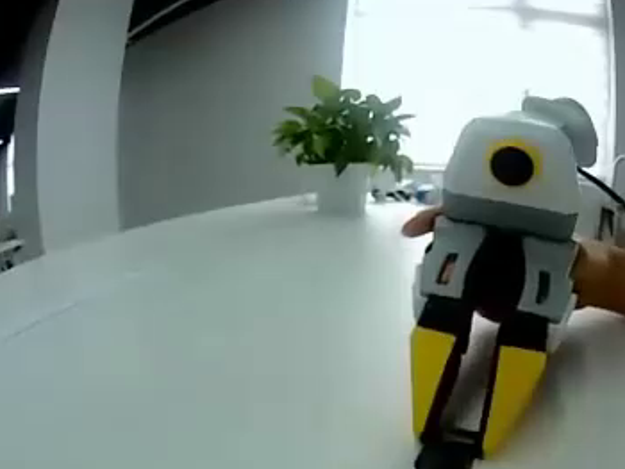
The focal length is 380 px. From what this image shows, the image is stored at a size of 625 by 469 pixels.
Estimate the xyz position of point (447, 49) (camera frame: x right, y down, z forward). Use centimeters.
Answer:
(78.9, -127.3, 218.4)

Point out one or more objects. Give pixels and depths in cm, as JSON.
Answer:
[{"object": "table", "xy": [93, 396], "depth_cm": 18.0}]

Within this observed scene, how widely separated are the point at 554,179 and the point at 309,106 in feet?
8.509

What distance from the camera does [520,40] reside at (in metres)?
1.940

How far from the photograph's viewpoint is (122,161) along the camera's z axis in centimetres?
325.2

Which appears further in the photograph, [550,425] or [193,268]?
[193,268]

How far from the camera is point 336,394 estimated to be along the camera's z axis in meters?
0.173

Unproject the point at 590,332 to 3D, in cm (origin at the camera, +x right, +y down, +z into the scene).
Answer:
(19.9, 6.6, 21.2)

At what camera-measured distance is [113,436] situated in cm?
14.6

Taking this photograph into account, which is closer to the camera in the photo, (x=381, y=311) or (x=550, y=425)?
(x=550, y=425)

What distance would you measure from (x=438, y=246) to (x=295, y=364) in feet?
0.342

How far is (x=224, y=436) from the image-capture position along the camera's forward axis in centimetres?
14.7

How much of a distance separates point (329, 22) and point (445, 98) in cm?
102.7

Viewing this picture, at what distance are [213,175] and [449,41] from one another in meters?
1.966

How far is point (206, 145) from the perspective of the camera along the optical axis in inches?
115.03

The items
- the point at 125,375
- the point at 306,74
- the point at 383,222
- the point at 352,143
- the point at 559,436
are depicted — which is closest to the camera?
the point at 559,436

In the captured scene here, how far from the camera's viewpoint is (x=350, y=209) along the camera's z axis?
38.29 inches

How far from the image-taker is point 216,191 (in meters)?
2.950
